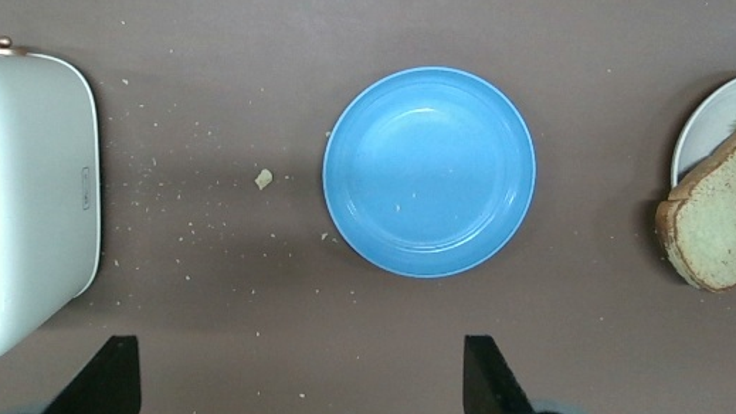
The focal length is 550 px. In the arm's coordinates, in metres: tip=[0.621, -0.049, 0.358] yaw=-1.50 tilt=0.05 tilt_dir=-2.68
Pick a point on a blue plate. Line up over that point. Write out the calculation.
Blue plate: pixel (430, 170)
Going straight down, the gripper lands at: (319, 151)
Offset right in the picture ≈ 0.106 m
Offset up in the picture ≈ -0.020 m
Picture right, in the arm's axes = (cos(yaw), sin(yaw)) = (cos(-1.50), sin(-1.50)) = (0.071, -0.997)
Picture up, in the arm's axes = (-sin(yaw), cos(yaw)) = (0.997, 0.071)
Move = offset right * picture right + offset up * picture up = 0.106 * (0.071, -0.997) + (-0.020) * (0.997, 0.071) = (-0.012, -0.107) m
Target = tip + move = (0.621, -0.049) + (-0.012, -0.107) = (0.609, -0.156) m
Length of the move = sqrt((-0.012)^2 + (-0.107)^2) = 0.108 m
Already lined up (within 0.02 m)? 0.108 >= 0.02, so no
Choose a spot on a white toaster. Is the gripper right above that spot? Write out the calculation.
White toaster: pixel (14, 203)
Going straight down, the gripper lands at: (319, 151)
Offset right in the picture ≈ -0.205 m
Offset up in the picture ≈ -0.006 m
Picture right, in the arm's axes = (cos(yaw), sin(yaw)) = (cos(-1.50), sin(-1.50)) = (0.071, -0.997)
Picture up, in the arm's axes = (-sin(yaw), cos(yaw)) = (0.997, 0.071)
Move = offset right * picture right + offset up * picture up = -0.205 * (0.071, -0.997) + (-0.006) * (0.997, 0.071) = (-0.021, 0.204) m
Target = tip + move = (0.621, -0.049) + (-0.021, 0.204) = (0.600, 0.155) m
Length of the move = sqrt((-0.021)^2 + 0.204^2) = 0.205 m
Lined up (within 0.02 m)? 0.205 >= 0.02, so no
